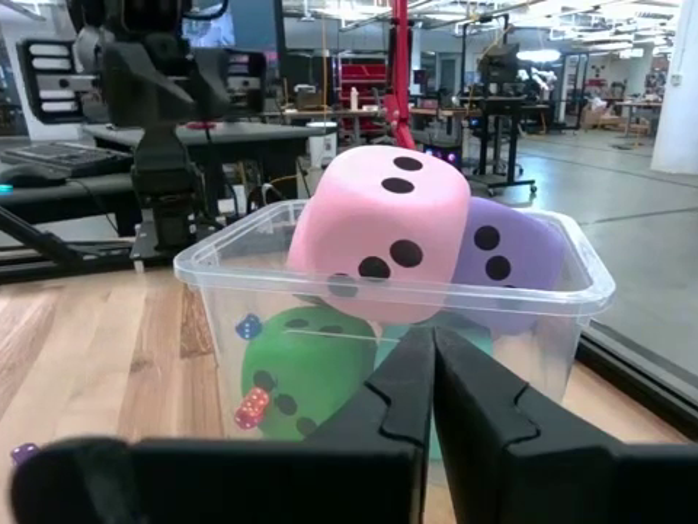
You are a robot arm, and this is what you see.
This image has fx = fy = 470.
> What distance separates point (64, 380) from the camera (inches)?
17 in
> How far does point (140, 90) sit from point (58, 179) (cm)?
75 cm
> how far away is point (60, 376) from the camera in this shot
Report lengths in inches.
18 in
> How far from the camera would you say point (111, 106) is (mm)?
367 mm
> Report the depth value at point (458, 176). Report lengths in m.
0.27 m
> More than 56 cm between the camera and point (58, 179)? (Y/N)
Y
